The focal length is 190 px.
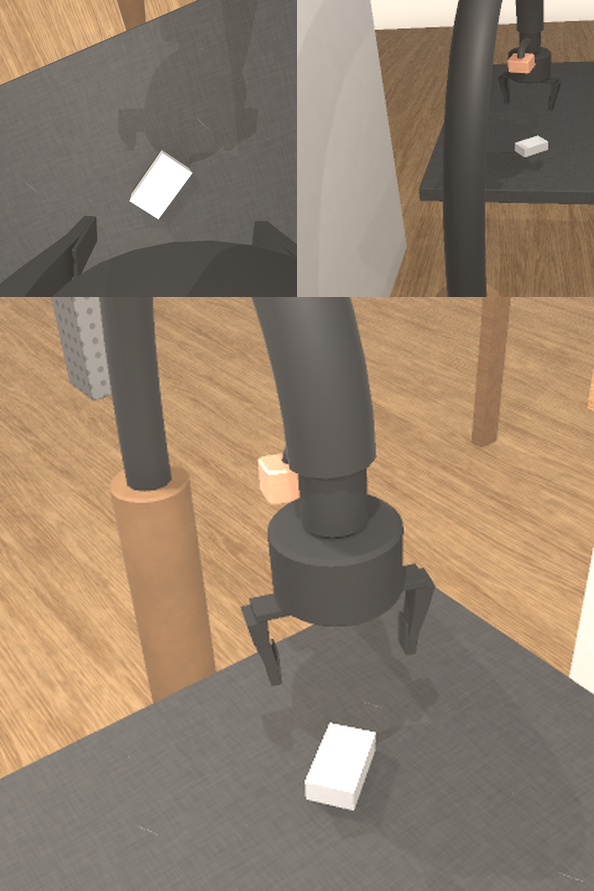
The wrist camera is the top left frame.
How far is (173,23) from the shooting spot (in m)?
0.183

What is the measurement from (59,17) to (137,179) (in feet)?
3.440

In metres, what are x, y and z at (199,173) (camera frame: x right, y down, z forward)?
(0.056, 0.027, 0.207)

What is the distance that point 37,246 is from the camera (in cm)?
22.6

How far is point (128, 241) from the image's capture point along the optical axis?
0.730ft

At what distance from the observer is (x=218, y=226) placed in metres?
0.216

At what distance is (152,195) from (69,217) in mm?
105

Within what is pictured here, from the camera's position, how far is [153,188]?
191 millimetres

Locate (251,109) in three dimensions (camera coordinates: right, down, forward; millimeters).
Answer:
(106, -40, 194)

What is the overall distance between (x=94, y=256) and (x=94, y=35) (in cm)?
98.9

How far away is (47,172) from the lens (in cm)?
21.1

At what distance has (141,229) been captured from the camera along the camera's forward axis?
22.0 cm

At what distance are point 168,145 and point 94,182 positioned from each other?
0.092 metres

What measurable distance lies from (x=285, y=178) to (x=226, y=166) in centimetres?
6.6

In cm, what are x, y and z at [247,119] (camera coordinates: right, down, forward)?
(10.3, -3.0, 19.6)

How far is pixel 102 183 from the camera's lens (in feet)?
0.694

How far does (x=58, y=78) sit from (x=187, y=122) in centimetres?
14.2

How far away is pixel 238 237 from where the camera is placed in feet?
0.715
